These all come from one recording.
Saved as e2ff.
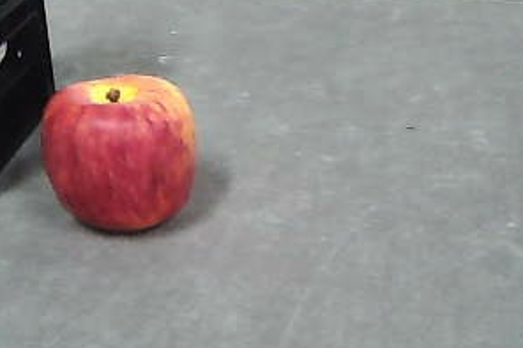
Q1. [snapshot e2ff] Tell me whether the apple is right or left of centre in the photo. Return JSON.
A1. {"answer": "left"}

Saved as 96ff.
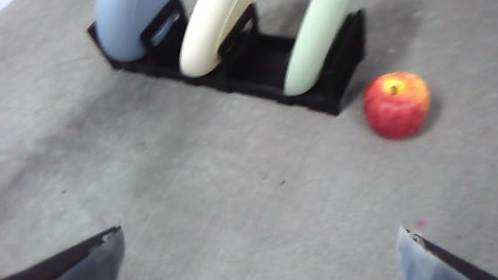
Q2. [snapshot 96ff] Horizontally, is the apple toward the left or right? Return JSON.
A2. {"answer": "right"}

